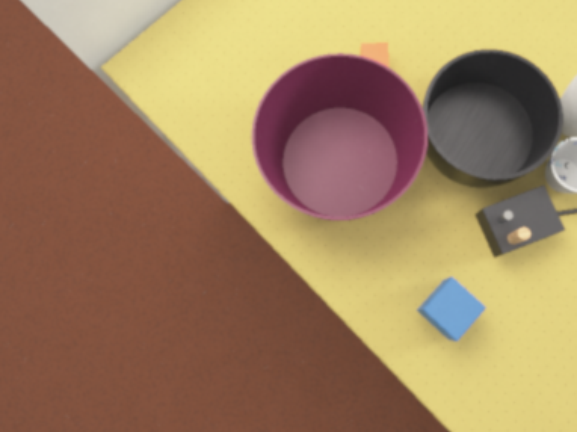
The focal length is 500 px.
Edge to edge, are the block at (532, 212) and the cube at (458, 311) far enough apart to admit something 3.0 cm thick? Yep.
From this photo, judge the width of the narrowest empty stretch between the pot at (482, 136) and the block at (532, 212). 1.6 cm.
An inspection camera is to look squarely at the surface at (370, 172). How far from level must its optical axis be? 90 degrees.
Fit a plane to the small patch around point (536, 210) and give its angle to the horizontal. 0 degrees.
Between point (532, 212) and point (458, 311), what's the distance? 14.2 cm.
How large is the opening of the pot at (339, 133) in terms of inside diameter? 17.4 cm.
